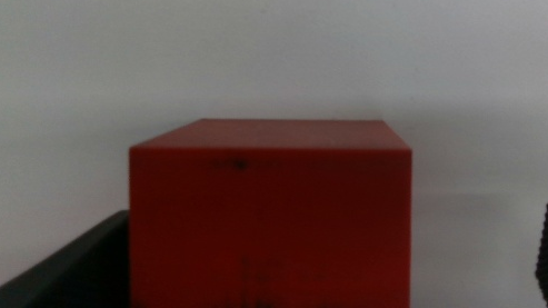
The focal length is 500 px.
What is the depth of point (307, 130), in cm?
12.0
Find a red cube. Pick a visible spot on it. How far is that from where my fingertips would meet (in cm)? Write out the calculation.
Where the fingertips would meet: pixel (359, 241), depth ≈ 11.9 cm
Red cube: pixel (270, 214), depth ≈ 9.3 cm
Forward = object depth - fingertip depth = 9.3 - 11.9 = -2.6 cm
Right of the fingertips ≈ -1.8 cm
Down from the fingertips ≈ -1.2 cm
Distance = √(forward² + right² + down²) = √((-2.6)² + (-1.8)² + (-1.2)²) = 3.4 cm
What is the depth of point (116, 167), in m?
0.146
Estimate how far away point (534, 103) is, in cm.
14.7
